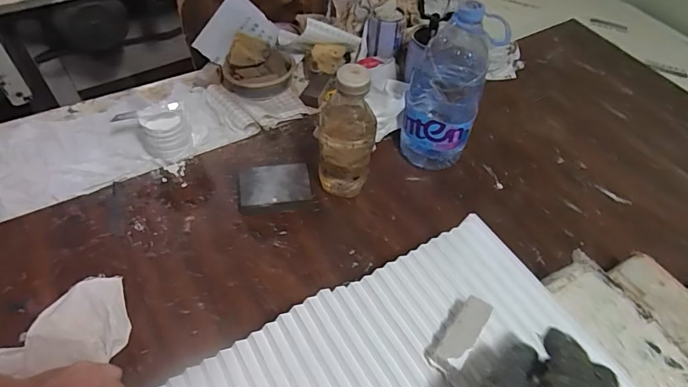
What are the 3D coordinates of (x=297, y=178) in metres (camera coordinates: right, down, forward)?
(-0.067, -0.021, 0.641)

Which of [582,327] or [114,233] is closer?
[582,327]

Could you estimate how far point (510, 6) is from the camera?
1049 millimetres

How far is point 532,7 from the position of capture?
3.479ft

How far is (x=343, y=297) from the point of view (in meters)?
0.431

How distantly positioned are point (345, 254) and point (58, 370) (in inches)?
13.64

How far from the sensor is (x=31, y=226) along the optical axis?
23.74 inches

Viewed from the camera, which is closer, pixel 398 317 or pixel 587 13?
pixel 398 317

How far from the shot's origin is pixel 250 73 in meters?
0.814

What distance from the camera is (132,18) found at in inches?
62.22

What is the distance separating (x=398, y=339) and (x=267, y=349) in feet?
0.399

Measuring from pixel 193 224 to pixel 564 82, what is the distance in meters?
0.739

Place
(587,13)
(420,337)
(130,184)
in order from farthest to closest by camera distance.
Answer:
1. (587,13)
2. (130,184)
3. (420,337)

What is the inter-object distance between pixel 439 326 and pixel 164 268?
1.188 ft

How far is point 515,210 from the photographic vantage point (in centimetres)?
65.7

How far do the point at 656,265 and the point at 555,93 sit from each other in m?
0.408

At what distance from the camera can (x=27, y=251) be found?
22.78 inches

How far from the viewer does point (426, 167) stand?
695 mm

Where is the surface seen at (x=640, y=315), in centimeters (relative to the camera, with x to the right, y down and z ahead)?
(30.6, 12.5, 45.1)

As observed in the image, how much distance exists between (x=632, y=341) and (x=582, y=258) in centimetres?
9.7

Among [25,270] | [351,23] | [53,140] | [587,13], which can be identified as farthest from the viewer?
[587,13]

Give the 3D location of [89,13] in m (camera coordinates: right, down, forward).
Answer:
(-0.680, -0.480, 1.169)

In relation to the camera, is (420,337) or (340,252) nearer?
(420,337)
